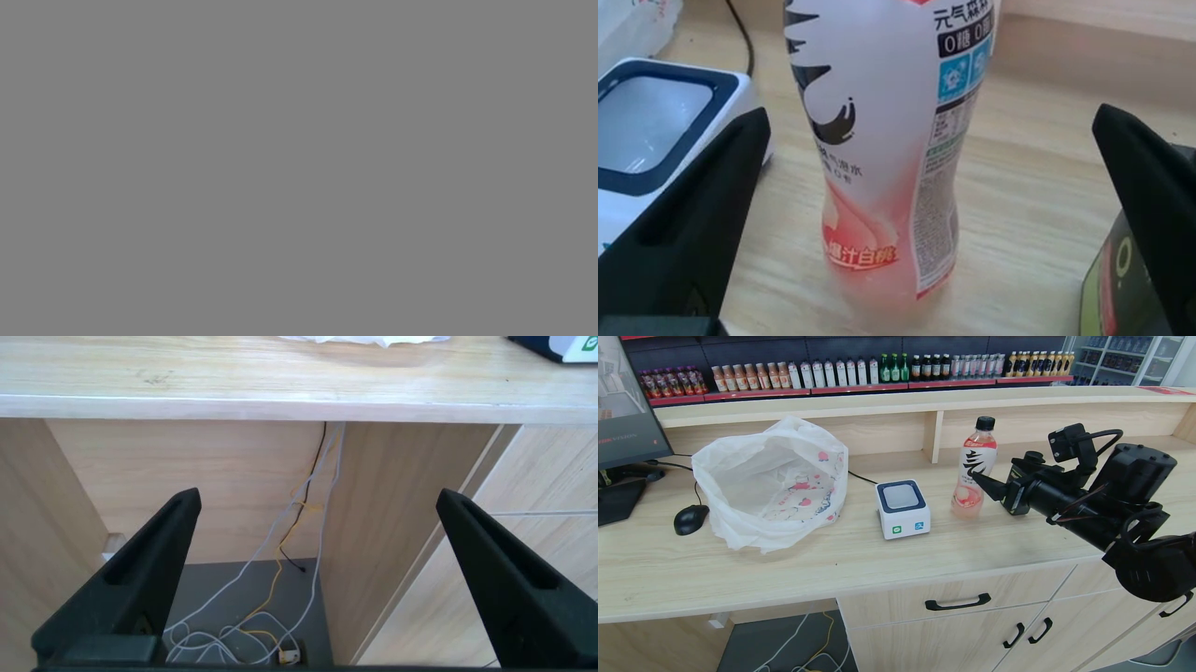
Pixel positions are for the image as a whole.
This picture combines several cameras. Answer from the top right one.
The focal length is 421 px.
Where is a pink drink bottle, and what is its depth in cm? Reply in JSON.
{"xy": [879, 99], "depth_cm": 11.5}
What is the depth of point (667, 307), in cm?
6.9
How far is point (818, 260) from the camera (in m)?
0.251
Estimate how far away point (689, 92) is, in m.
0.253
